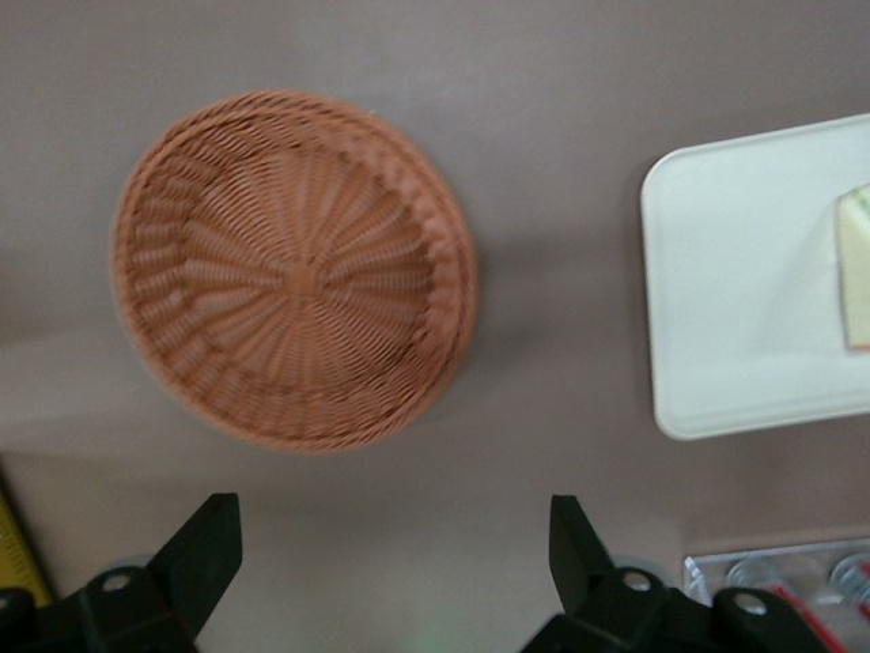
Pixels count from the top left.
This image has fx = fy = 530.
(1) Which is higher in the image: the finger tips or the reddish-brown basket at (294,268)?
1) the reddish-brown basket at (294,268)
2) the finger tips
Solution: 1) the reddish-brown basket at (294,268)
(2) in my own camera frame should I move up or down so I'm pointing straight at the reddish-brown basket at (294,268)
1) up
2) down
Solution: 1) up
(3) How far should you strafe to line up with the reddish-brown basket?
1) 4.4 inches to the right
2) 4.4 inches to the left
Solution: 2) 4.4 inches to the left
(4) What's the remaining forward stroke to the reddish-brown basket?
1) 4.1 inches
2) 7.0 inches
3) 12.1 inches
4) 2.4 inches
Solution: 3) 12.1 inches
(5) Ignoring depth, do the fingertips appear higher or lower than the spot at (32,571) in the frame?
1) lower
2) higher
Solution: 2) higher
